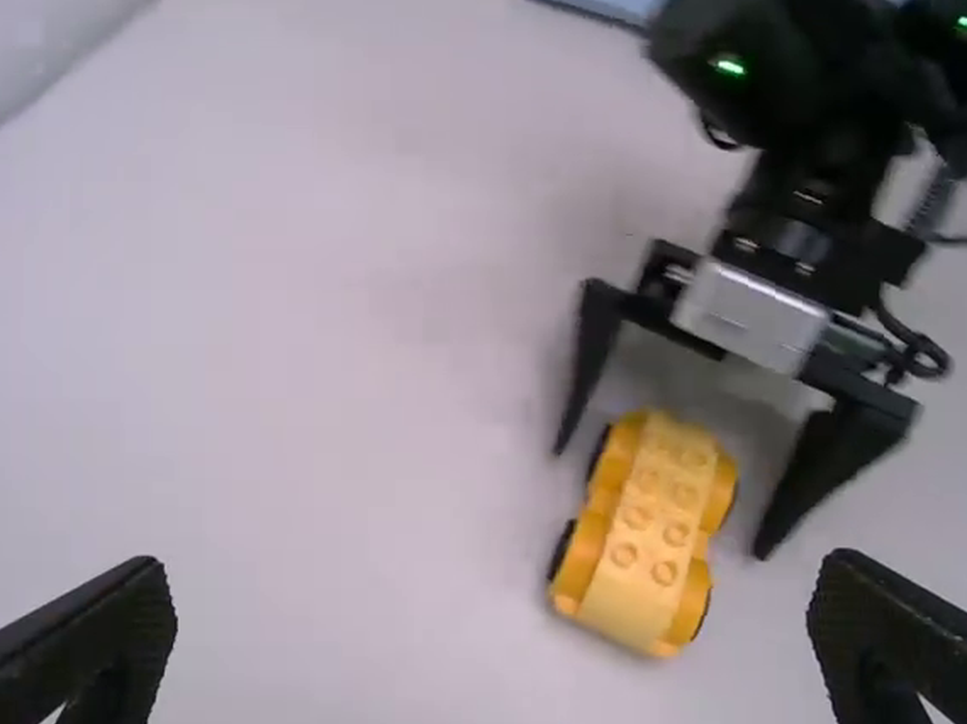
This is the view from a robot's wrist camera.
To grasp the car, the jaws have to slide right.
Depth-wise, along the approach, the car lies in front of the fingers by 129 millimeters.
